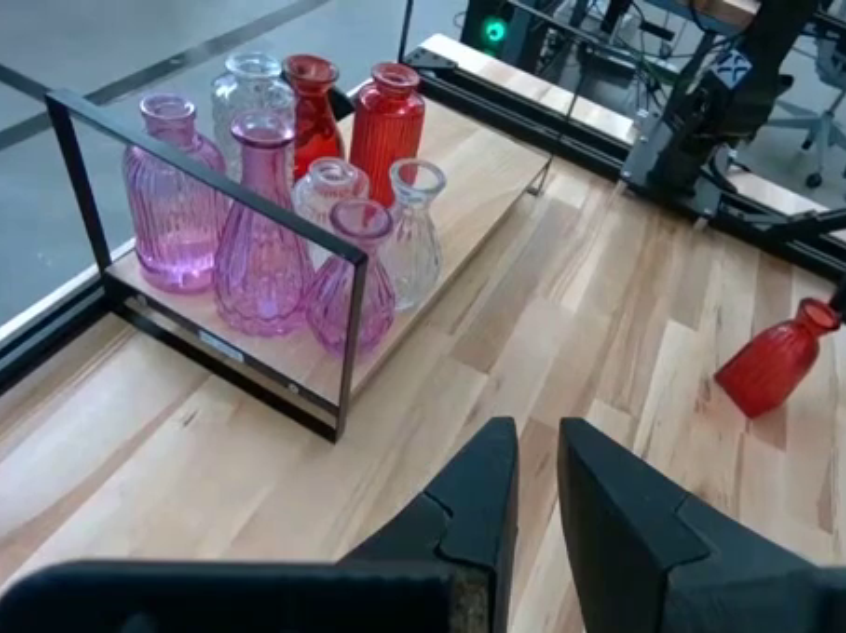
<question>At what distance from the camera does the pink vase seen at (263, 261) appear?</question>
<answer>about 15.2 inches</answer>
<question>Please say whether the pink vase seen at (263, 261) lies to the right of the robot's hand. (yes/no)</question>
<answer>no</answer>
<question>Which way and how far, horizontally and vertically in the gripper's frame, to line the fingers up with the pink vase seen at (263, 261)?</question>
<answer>6.1 inches left, 1.1 inches down</answer>
